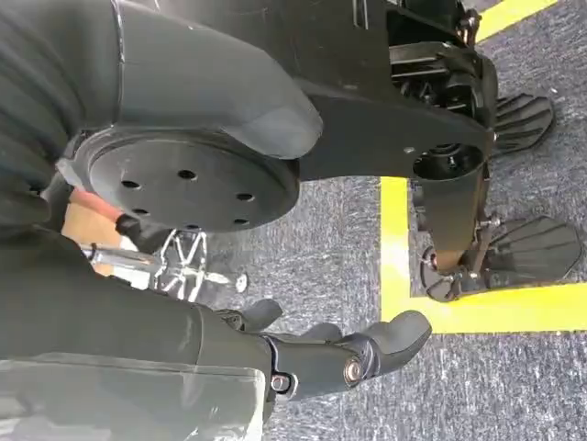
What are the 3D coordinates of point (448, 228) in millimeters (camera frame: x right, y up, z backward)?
(172, -9, -430)

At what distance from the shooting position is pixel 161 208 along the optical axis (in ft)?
0.81

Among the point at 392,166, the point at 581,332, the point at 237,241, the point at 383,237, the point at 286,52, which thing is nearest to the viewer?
the point at 286,52

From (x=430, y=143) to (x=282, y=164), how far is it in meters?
0.12

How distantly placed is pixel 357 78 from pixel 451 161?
128mm

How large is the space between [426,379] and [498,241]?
0.940 ft

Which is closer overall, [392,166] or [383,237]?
[392,166]

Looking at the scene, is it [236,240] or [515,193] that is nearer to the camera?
[515,193]

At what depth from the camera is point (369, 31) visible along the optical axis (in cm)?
24.9

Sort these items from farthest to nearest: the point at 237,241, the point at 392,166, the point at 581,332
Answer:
the point at 237,241
the point at 581,332
the point at 392,166

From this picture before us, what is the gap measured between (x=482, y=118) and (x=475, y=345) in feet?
1.71

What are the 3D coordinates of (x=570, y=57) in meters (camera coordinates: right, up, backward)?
(0.496, 0.293, -0.671)

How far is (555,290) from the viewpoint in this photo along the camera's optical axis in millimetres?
588

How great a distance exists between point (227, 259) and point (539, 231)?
0.93 metres

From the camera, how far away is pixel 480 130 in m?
0.26

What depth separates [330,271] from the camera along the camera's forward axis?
3.167 ft

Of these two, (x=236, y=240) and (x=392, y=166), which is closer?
(x=392, y=166)

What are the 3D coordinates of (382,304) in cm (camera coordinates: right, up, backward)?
(19.1, -17.8, -83.1)

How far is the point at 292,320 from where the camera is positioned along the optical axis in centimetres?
101.6

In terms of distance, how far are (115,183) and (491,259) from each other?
1.998ft

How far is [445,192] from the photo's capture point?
0.35 meters

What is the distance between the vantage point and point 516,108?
702 mm

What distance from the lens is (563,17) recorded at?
69.9cm
